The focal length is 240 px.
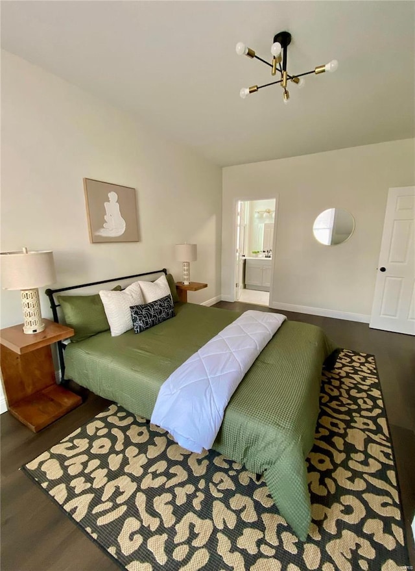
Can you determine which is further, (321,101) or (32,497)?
(321,101)

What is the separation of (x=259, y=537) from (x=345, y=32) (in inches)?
121

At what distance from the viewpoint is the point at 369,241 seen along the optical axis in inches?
152

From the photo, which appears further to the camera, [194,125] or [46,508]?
[194,125]

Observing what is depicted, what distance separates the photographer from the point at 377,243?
3809 millimetres

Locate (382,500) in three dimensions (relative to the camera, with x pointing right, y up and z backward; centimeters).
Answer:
(101, -124, -139)

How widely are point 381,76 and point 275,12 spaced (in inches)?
49.1

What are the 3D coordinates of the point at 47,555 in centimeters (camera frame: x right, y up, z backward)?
(-78, -130, -116)

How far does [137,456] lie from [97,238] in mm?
2078

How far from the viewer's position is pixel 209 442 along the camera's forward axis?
4.57ft

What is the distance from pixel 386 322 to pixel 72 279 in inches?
173

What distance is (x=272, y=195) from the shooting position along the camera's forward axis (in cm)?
448

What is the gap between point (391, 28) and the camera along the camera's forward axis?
160 centimetres

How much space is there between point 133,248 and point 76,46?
185cm

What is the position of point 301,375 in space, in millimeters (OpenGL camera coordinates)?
(657, -627, -1688)

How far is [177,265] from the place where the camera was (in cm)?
392

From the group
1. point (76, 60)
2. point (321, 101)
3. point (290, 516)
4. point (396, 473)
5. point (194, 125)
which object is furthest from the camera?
point (194, 125)

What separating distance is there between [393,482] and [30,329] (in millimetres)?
2735

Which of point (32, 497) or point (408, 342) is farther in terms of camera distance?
point (408, 342)

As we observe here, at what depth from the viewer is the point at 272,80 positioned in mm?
2145

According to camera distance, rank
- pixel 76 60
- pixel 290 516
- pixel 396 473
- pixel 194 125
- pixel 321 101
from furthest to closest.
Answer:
pixel 194 125
pixel 321 101
pixel 76 60
pixel 396 473
pixel 290 516

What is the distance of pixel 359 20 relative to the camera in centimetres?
154

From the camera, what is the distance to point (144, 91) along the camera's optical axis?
231 cm
